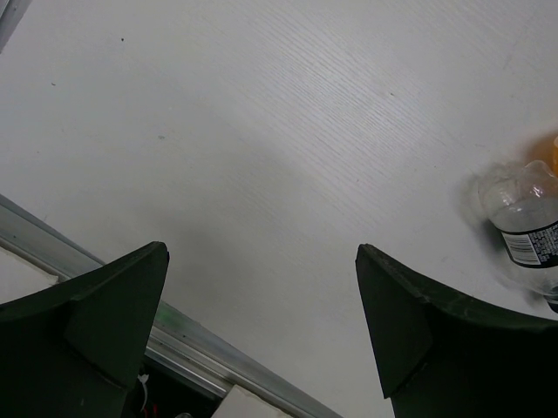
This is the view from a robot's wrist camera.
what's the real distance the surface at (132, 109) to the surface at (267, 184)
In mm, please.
I'd say 142 mm.
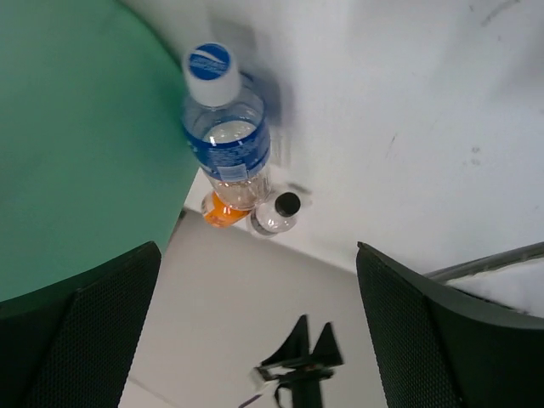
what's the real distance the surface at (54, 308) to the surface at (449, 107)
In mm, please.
I'd say 202 mm.
